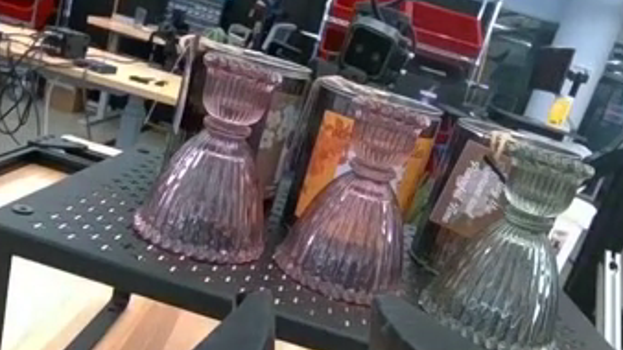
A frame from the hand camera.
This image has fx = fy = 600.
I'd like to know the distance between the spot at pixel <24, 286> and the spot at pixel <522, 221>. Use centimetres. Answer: 37.8
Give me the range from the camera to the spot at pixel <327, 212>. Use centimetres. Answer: 29.6
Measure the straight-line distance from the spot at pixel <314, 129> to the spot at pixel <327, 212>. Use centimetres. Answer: 6.7
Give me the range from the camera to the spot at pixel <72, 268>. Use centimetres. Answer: 25.0
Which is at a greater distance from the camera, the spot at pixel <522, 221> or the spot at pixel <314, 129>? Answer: spot at pixel <314, 129>
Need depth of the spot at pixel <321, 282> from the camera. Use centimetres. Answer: 28.5
